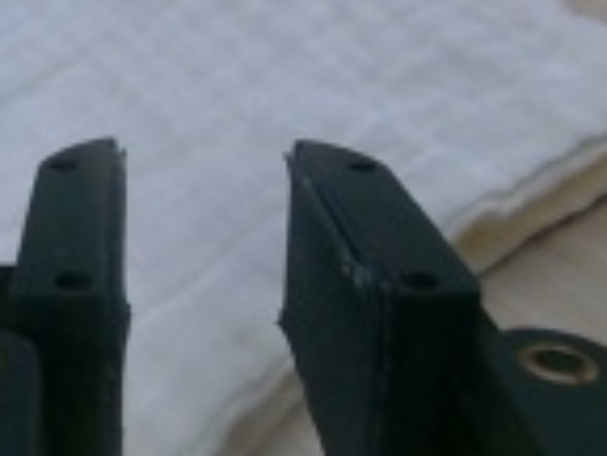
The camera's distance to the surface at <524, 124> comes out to 163mm.
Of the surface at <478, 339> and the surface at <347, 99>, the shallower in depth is the surface at <478, 339>.
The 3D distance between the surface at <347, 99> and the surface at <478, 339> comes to 102mm.
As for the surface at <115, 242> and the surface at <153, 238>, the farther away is the surface at <153, 238>.
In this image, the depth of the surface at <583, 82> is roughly 167mm.
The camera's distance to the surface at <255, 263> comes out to 154mm.
